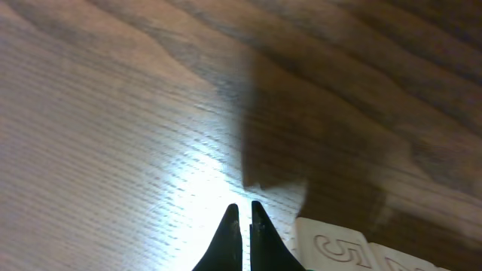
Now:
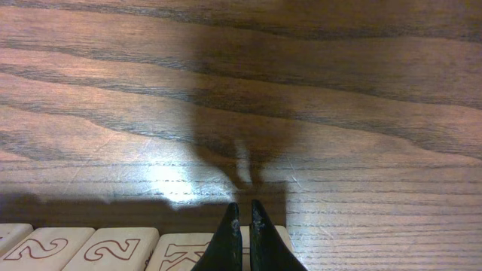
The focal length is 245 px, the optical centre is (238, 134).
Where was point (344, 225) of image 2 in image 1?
out of view
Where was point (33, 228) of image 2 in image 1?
[371, 241]
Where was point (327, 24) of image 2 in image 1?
out of view
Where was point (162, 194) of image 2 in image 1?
out of view
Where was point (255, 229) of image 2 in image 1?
on the gripper
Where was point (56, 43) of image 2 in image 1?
out of view
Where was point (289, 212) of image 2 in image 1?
out of view
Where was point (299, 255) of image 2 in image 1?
out of view
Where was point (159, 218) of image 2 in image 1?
out of view
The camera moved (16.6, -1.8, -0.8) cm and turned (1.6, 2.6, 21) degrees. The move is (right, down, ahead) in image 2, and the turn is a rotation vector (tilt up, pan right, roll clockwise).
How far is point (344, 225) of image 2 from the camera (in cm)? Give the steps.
Match in image 1: out of view, so can't triangulate
Depth by eye ≈ 11.4 cm
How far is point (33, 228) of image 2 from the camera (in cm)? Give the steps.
Match in image 1: (371, 241)
Lens distortion: small
Corrected for the turn = (371, 241) rotated by (-1.6, -2.6, -21) degrees = (388, 194)
Parallax in x = 388 − 33 = 355 px
Pixels from centre = 388 − 238 = 150 px
Depth = (focal length × move right − pixels from centre × move ahead) ÷ parallax = (245 × 16.6 − 150 × (-0.8)) ÷ 355 = (4067 − (-120)) ÷ 355 = 4187 ÷ 355 = 11.8 cm
